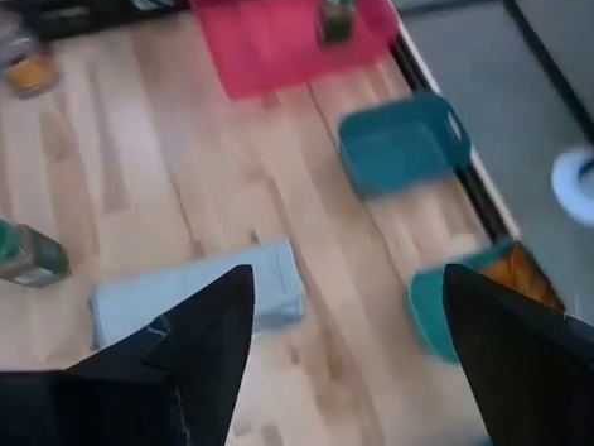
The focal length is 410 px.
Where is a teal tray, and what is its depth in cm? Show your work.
Location: (404, 138)
Endpoints: (391, 103), (415, 184)
Apparent size = √((415 - 391)² + (184 - 103)²) = 84 px
Real size ≈ 10.7 cm
Distance = focal length × real size / apparent size = 410 × 10.7 / 84 = 52.2 cm
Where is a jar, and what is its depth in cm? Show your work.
Location: (20, 257)
Endpoints: (7, 280), (24, 225)
Apparent size = √((24 - 7)² + (280 - 225)²) = 58 px
Real size ≈ 5.8 cm
Distance = focal length × real size / apparent size = 410 × 5.8 / 58 = 41.0 cm
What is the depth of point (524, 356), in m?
0.07
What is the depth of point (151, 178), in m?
0.51
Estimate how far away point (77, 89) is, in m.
0.55
